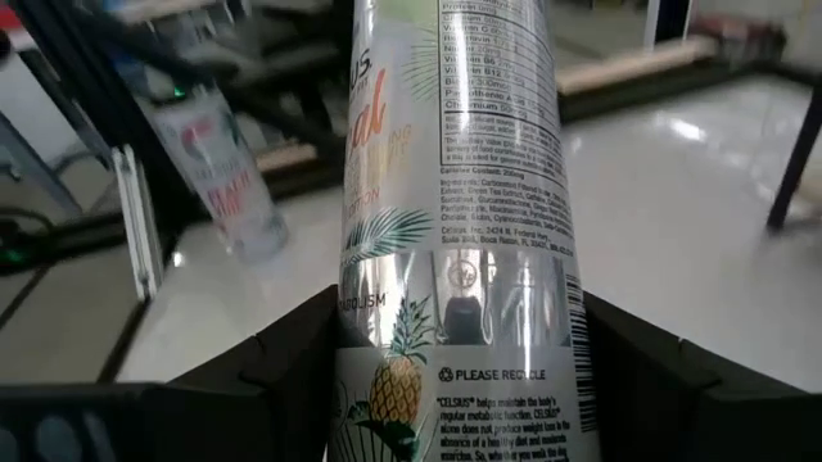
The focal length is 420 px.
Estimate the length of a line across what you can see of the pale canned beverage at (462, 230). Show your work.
Physical size ≈ 4.8 cm
Edge pixels: (343, 230), (572, 230)
Apparent size = 572 − 343 = 229 px
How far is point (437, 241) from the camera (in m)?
0.077
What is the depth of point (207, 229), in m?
0.475
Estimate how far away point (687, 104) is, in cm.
48.8
